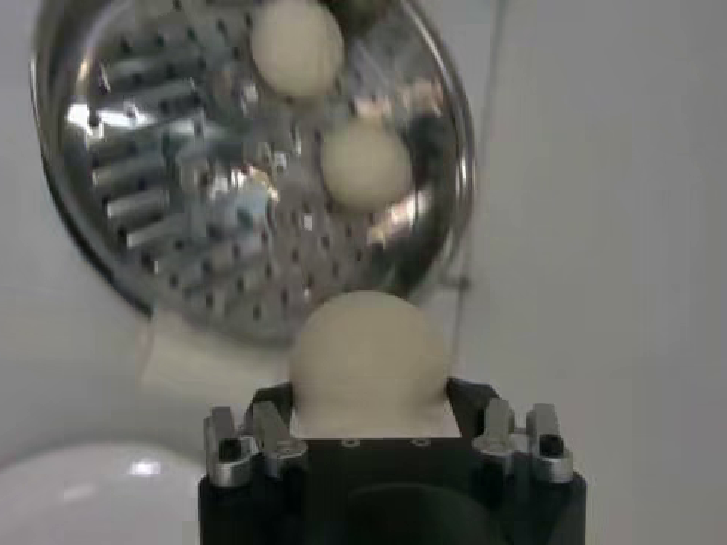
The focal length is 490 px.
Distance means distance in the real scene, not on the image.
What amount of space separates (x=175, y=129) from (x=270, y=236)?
0.10 metres

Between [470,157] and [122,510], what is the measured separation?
1.395 feet

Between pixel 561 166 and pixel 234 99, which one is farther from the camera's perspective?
pixel 561 166

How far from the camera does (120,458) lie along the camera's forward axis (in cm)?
40.8

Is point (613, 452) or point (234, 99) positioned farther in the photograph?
point (613, 452)

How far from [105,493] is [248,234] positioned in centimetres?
26.6

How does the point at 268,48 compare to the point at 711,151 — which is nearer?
the point at 268,48

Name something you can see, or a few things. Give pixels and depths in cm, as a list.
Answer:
- perforated tray (202,178): 35.0 cm

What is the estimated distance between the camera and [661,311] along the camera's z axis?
0.46 metres

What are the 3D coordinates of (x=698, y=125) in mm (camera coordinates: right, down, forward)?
(320, -141, 473)

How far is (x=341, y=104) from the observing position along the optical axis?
0.41 meters

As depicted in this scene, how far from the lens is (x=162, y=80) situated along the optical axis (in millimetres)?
346

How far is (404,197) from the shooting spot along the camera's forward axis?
1.320ft

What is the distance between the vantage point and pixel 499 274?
0.64m

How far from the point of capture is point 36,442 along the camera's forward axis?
401 millimetres

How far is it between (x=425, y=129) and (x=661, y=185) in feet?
0.85

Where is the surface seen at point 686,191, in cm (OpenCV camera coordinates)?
(30.5, -7.6, 46.7)

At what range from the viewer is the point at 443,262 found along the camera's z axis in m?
0.37
